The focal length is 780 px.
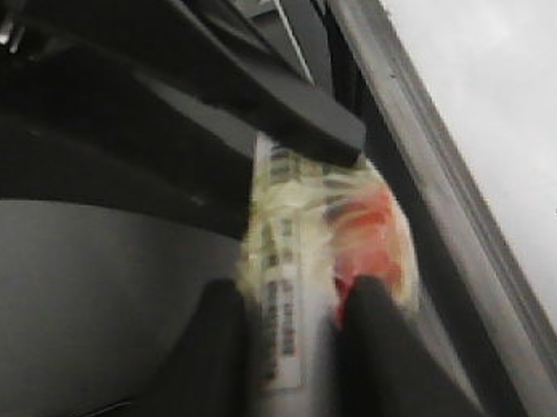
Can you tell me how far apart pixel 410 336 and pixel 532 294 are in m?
0.16

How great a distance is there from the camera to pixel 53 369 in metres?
1.21

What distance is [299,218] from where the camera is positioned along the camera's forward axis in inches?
4.75

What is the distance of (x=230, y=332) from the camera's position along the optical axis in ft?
0.32

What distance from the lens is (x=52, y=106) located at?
0.14 metres

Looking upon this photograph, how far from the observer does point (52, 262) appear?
128.5 cm

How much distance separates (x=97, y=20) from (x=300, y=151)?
0.04 m

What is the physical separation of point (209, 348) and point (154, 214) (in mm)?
68

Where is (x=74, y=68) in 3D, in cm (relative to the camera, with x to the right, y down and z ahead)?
(-4.0, -2.8, 15.5)

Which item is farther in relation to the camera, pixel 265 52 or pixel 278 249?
pixel 265 52

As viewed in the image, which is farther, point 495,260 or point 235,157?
point 495,260

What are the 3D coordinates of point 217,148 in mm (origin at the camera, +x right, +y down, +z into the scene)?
(-12, -12, 155)

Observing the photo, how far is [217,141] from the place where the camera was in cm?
15.8

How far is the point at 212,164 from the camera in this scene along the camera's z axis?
15.3cm

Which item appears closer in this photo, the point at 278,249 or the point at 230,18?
the point at 278,249

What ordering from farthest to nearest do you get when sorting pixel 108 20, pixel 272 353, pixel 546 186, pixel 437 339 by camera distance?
1. pixel 437 339
2. pixel 546 186
3. pixel 108 20
4. pixel 272 353

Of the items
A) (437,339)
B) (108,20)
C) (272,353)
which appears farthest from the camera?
(437,339)

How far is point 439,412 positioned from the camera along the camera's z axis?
0.263 feet

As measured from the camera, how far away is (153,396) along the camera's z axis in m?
0.08

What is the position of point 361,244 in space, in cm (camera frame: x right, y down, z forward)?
(1.3, 0.6, 12.3)

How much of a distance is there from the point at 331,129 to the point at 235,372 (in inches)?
2.44

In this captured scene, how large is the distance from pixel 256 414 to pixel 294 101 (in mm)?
65

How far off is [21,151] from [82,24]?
0.03 metres
